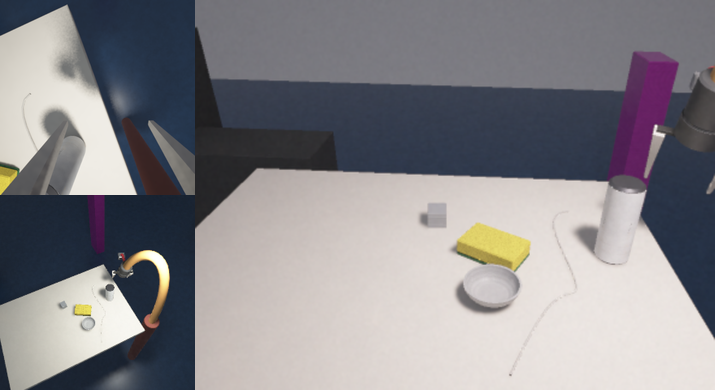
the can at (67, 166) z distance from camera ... 0.164 m
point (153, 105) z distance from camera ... 1.149 m
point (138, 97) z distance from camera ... 1.158 m
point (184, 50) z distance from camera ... 1.094 m
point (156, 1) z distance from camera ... 1.091 m
